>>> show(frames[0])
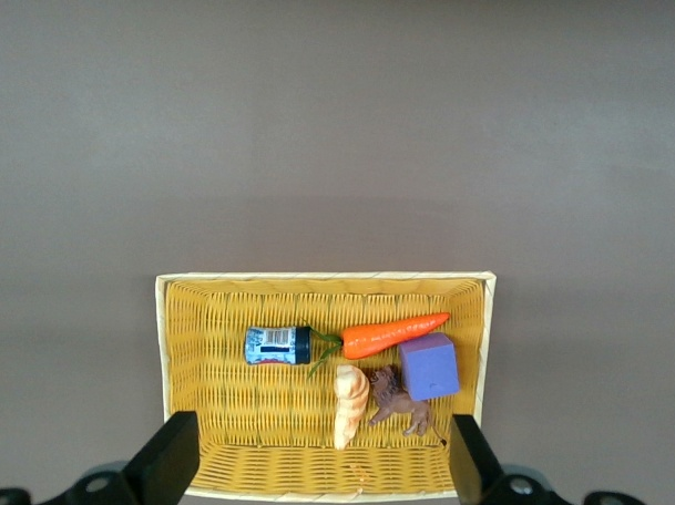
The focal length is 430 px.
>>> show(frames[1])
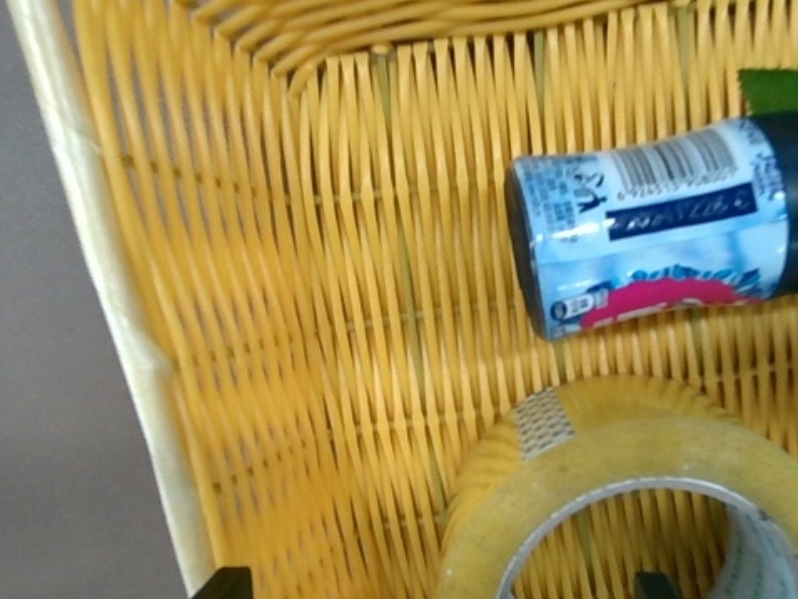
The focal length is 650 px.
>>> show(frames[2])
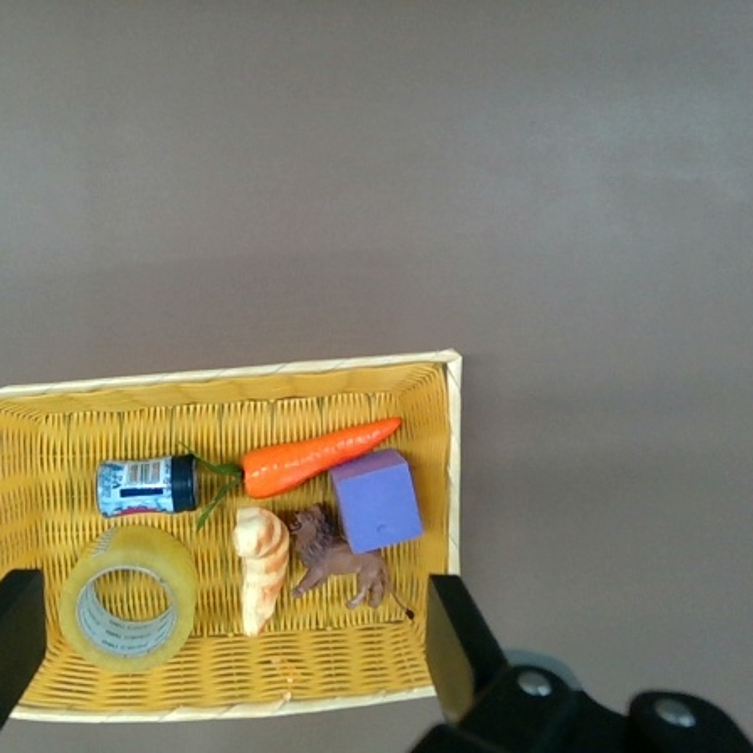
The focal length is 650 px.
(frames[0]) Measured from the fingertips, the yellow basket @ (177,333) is 41 cm away.
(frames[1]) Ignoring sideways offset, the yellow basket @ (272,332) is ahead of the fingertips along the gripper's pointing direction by 3 cm.
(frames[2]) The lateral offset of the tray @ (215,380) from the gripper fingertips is 4 cm left.
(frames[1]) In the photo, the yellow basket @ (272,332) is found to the left of the gripper.
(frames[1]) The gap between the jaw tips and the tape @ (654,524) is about 8 cm.
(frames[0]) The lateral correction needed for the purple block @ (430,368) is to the right.
